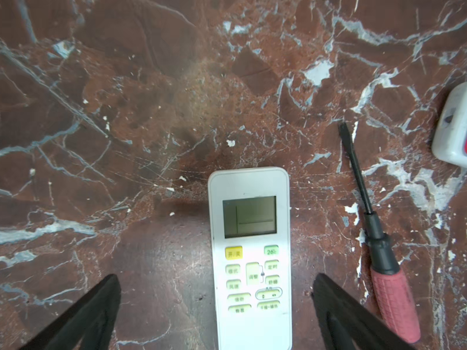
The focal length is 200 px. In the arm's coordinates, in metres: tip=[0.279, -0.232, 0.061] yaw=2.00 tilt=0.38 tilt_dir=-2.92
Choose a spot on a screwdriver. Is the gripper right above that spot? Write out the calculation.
Screwdriver: at (393, 290)
Spot straight below the gripper: (209, 249)
Error right in the picture ≈ 0.134 m
Error up in the picture ≈ -0.034 m
Picture right, in the arm's axes = (cos(yaw), sin(yaw)) = (cos(2.00), sin(2.00)) = (-0.416, 0.909)
Picture up, in the arm's axes = (-sin(yaw), cos(yaw)) = (-0.909, -0.416)
Move = error right * picture right + error up * picture up = 0.134 * (-0.416, 0.909) + (-0.034) * (-0.909, -0.416) = (-0.025, 0.136) m
Goal = tip + move = (0.279, -0.232) + (-0.025, 0.136) = (0.254, -0.096) m
Length of the move = sqrt((-0.025)^2 + 0.136^2) = 0.138 m
Lined up (within 0.02 m)? 0.138 >= 0.02, so no
